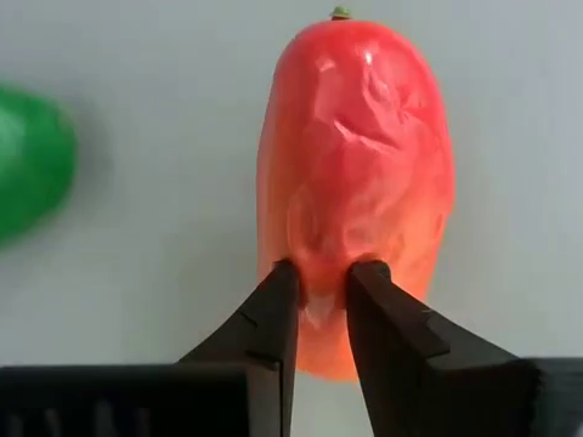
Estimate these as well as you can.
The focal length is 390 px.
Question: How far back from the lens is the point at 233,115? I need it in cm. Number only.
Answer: 18.0

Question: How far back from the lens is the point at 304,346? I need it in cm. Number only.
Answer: 11.2

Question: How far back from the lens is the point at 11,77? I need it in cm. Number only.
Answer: 18.3

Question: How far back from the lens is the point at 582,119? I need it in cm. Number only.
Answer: 17.4

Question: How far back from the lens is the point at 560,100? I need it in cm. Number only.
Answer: 17.4

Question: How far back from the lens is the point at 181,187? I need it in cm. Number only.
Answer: 18.2

